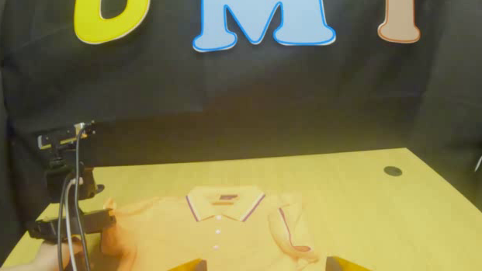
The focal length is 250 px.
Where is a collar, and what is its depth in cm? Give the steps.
Position in the image: (204, 194)
Endpoints: (188, 204), (258, 204)
Size in pixels = 258 − 188 = 70 px
Real size ≈ 15.1 cm
Depth = focal length × real size ÷ size in pixels = 250 × 15.1 ÷ 70 = 53.9 cm
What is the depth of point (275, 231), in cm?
42.8
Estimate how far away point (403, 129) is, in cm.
69.9
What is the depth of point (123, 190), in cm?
56.1
